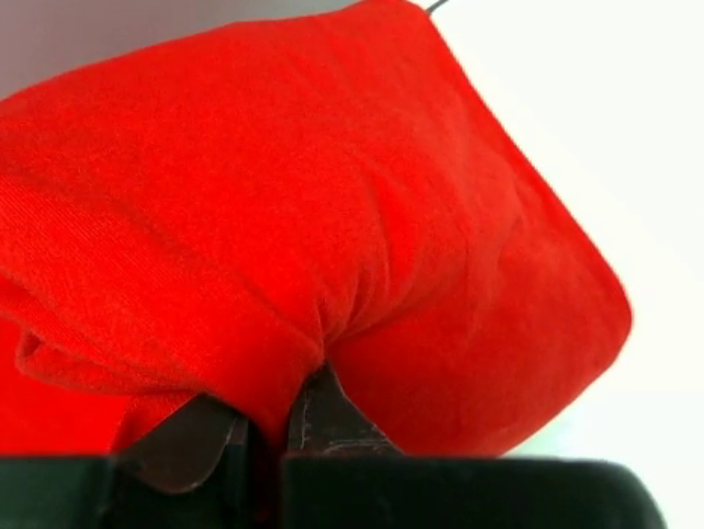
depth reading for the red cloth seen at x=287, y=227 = 153 mm
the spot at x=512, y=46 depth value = 328 mm
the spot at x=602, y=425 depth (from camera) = 304 mm
